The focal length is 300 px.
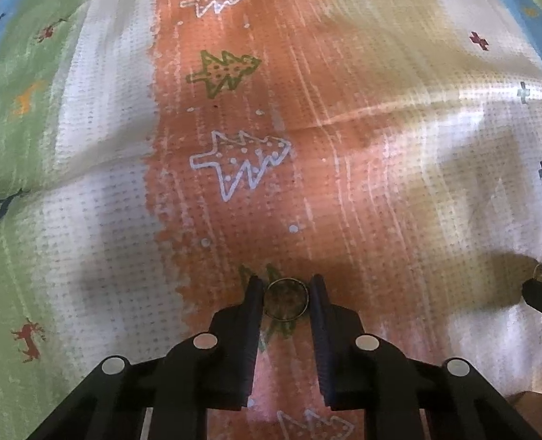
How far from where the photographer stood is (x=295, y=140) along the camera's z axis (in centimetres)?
13.0

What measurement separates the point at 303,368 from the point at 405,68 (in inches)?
6.46

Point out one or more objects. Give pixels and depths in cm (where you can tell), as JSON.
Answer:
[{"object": "striped bedspread", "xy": [329, 86], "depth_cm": 14.3}, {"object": "gold ring", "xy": [286, 299]}]

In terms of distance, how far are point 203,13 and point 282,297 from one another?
17.9 cm

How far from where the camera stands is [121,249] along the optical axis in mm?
122

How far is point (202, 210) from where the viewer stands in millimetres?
127

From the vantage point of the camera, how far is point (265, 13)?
0.525ft

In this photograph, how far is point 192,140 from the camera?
0.13 m

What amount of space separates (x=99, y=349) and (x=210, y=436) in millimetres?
63

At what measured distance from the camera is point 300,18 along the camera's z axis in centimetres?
15.8

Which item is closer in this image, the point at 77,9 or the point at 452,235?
the point at 452,235

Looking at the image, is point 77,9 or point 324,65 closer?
point 324,65

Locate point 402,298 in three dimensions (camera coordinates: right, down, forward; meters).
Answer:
(0.060, 0.037, 0.126)

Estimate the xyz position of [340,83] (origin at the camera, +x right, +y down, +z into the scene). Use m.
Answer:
(0.036, -0.071, 0.143)

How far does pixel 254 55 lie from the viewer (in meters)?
0.15

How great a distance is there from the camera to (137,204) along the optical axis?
123 mm

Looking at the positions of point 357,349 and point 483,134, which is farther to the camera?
point 483,134

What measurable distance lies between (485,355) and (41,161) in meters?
0.27
